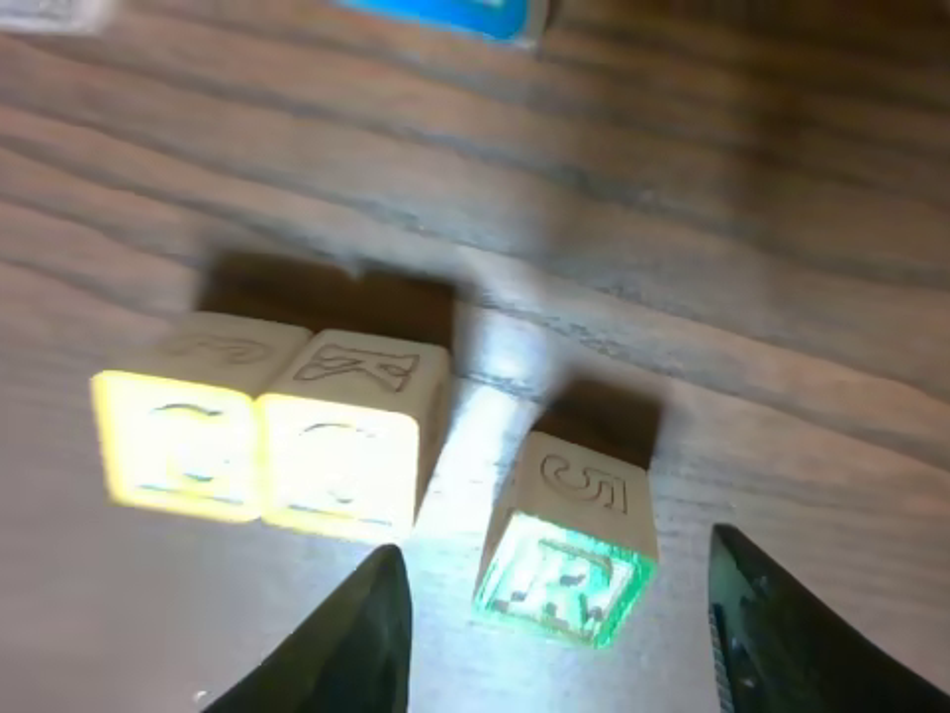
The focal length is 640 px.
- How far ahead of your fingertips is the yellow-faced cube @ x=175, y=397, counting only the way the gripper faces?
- Still 3.0cm.
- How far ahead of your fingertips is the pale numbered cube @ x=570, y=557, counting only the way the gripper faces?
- Still 2.5cm.
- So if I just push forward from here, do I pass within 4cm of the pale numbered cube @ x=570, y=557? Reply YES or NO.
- YES
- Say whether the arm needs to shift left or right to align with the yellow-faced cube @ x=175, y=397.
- Left, that's it.
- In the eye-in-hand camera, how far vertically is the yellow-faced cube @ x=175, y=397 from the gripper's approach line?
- 1.6cm up in the wrist view.
